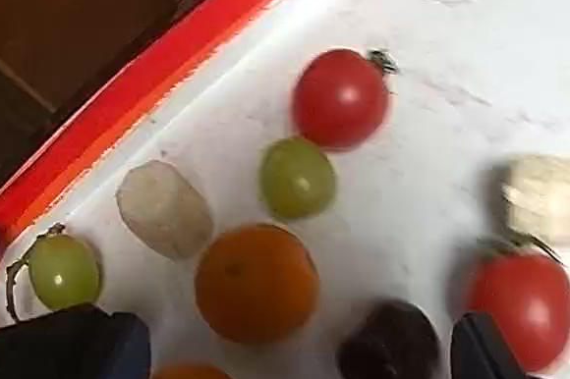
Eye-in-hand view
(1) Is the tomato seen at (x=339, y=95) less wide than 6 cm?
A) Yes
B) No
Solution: A
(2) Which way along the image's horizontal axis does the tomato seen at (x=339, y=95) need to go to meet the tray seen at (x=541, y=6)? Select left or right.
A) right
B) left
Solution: A
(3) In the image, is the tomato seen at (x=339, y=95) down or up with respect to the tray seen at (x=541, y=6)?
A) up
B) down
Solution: B
